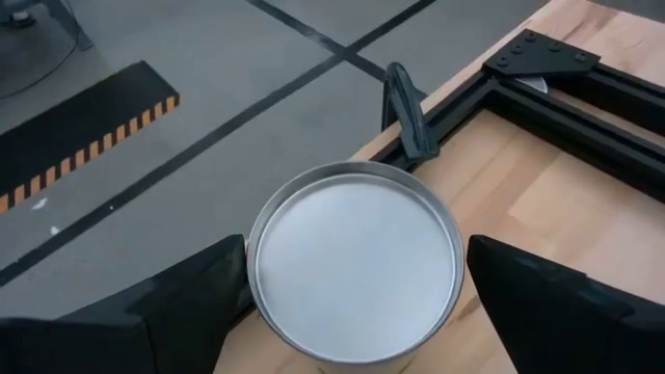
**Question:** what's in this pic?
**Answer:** A black gripper is holding a round, silver-grey metal can or lid over a wooden surface with a black frame on it, with a grey floor beyond.

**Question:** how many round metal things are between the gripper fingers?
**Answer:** There is one.

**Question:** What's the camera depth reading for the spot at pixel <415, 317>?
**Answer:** 9.5 cm

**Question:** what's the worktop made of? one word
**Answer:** Wood

